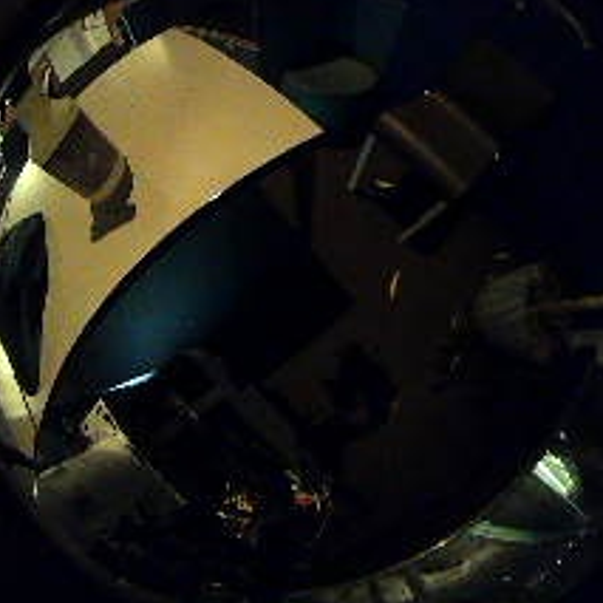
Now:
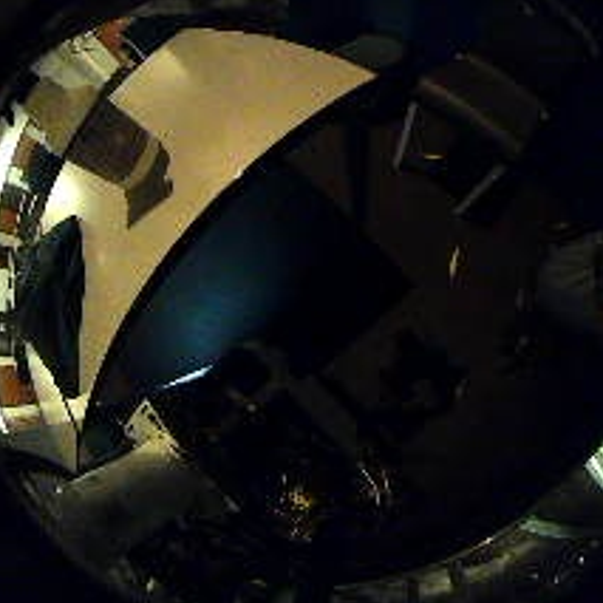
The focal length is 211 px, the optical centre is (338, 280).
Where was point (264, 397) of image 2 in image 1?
[206, 405]
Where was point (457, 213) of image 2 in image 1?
[400, 240]
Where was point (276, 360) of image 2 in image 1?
[216, 369]
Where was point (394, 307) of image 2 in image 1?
[335, 323]
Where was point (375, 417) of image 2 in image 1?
[313, 427]
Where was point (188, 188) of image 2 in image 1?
[149, 214]
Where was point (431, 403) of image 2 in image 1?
[368, 415]
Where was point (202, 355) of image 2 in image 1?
[150, 360]
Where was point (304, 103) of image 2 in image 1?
[258, 151]
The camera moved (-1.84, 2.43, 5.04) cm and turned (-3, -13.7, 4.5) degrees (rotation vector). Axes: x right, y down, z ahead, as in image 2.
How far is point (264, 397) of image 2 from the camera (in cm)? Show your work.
Match in image 1: (206, 405)
Lens distortion: too large to triangulate
Depth ≈ 57.4 cm
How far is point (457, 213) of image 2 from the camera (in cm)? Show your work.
Match in image 1: (400, 240)
Lens distortion: too large to triangulate
Depth ≈ 95.8 cm
